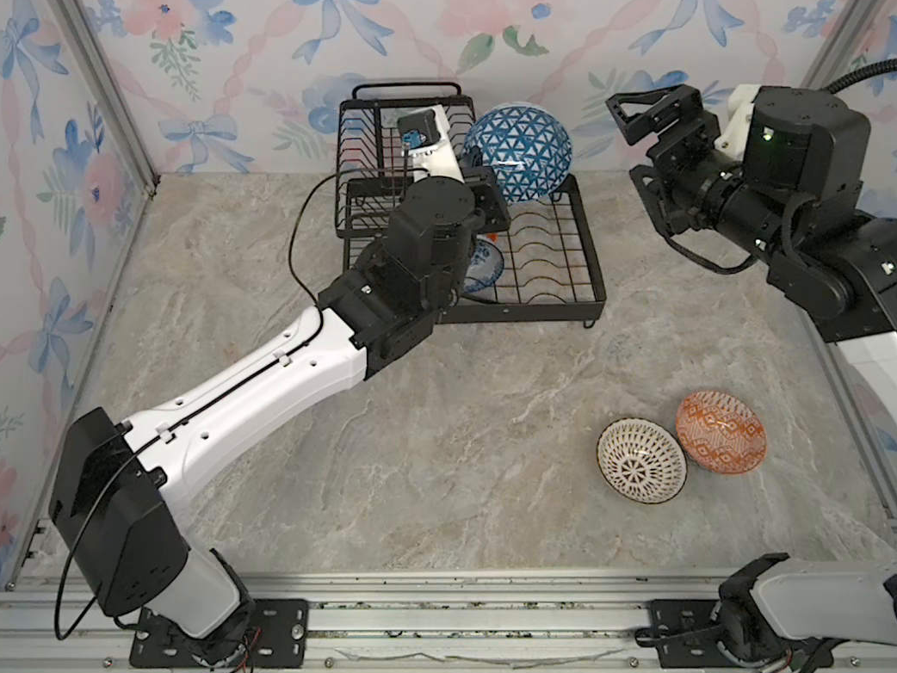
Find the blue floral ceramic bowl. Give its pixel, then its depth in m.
(485, 265), 1.052 m
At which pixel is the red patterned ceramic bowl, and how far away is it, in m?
(723, 433), 0.900 m
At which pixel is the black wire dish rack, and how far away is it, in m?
(551, 270), 1.086 m
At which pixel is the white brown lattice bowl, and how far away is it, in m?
(638, 459), 0.875 m
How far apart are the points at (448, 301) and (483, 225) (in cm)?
10.7
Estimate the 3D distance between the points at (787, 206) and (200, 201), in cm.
100.1
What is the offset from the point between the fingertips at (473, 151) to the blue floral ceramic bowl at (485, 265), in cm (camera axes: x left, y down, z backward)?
-4.8, 13.8, -34.2
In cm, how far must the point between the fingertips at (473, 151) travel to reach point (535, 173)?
7.4
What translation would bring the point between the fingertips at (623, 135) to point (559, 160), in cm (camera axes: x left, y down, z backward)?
5.0, 1.7, -6.0
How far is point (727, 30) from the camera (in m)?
1.021
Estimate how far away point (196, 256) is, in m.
1.112
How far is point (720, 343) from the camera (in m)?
1.005
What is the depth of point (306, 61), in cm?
107.0
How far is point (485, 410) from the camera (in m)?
0.937
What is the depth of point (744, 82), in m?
1.097
